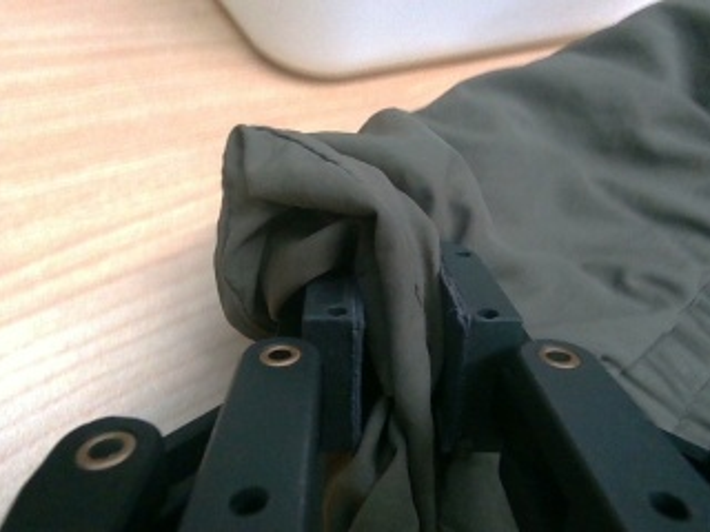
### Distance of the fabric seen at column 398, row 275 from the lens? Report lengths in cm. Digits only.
8.3

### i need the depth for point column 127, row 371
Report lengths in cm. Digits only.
11.4

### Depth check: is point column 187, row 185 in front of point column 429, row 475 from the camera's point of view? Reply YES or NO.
NO

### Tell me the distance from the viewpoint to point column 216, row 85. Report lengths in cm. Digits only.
18.0

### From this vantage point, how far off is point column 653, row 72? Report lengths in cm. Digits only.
18.6

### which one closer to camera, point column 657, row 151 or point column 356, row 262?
point column 356, row 262

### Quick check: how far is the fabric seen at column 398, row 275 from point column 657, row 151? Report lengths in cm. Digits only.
14.8

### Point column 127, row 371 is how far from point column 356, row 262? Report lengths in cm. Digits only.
6.5

